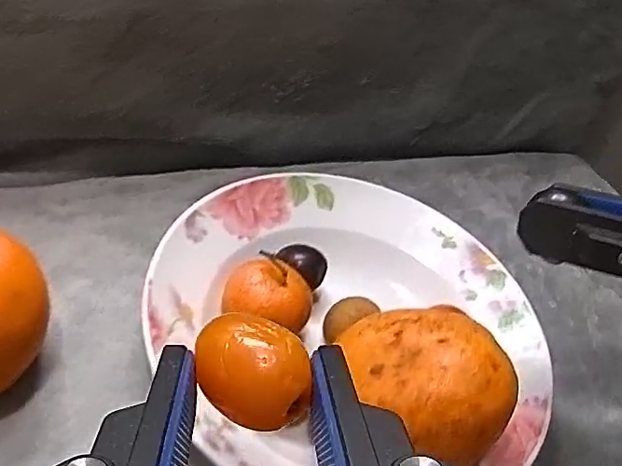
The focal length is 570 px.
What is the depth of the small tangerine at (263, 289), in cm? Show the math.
Actual size ~ 3.7 cm
Opposite edges: (226, 279), (313, 303)
Size in the image = sqrt((313 - 226)**2 + (303 - 279)**2) = 90 px
Distance = focal length * actual size / size in the image = 570 * 3.7 / 90 = 23.4 cm
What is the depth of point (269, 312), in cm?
22.1
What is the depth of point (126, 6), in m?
0.24
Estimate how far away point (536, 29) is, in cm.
35.7
